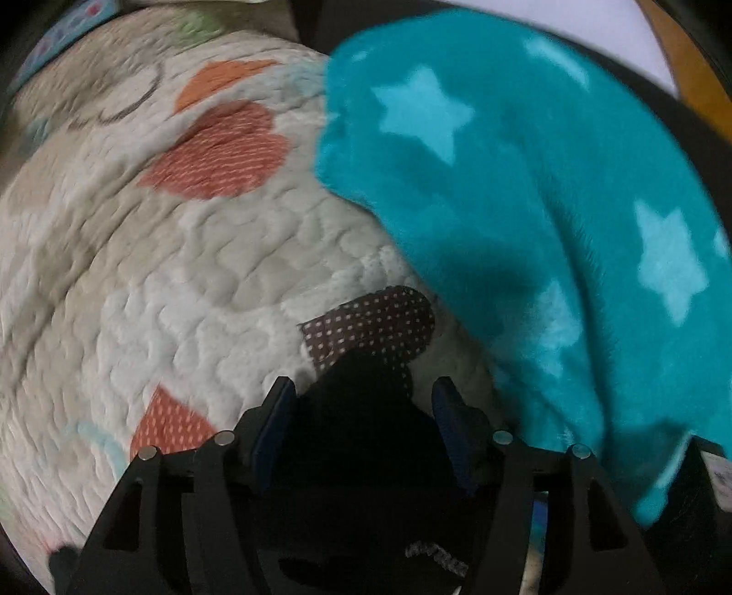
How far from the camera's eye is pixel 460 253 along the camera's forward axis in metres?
0.119

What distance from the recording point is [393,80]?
10.7 centimetres

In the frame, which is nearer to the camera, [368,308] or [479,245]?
[479,245]

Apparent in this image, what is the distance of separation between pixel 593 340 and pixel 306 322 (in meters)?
0.145

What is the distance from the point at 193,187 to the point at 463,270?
0.520 ft

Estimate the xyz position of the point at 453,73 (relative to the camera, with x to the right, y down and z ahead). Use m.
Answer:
(0.043, -0.114, 0.096)

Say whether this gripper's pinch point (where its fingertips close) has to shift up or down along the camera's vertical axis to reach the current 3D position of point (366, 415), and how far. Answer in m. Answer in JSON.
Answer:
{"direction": "down", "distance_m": 0.020}

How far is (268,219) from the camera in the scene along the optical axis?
145 millimetres

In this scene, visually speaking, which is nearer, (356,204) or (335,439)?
(335,439)

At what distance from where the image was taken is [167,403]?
11.1 centimetres

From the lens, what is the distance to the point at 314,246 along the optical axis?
15.0cm

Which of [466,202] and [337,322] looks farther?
[337,322]

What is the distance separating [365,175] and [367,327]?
0.078 m

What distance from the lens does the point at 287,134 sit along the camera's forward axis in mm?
159

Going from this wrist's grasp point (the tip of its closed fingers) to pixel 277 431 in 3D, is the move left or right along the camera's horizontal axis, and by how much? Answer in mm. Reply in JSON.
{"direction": "left", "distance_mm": 32}

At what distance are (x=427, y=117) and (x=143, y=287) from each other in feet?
0.557

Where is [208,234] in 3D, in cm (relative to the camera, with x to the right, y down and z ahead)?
(-8.8, -4.1, 13.6)

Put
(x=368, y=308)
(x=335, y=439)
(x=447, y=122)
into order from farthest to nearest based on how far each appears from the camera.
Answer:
(x=368, y=308) > (x=335, y=439) > (x=447, y=122)

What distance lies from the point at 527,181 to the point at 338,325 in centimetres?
11.5

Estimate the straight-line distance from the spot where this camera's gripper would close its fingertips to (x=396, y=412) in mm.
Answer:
28

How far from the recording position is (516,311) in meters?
0.118

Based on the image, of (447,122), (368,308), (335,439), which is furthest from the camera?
(368,308)

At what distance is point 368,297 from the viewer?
0.494 ft

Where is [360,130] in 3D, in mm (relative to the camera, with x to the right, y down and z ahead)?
(-3, -88, 119)

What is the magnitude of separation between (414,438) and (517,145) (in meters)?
0.153

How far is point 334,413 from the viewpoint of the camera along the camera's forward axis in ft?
0.436

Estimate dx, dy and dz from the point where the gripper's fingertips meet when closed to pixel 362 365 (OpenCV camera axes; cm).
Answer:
(-0.1, -0.5, 1.2)
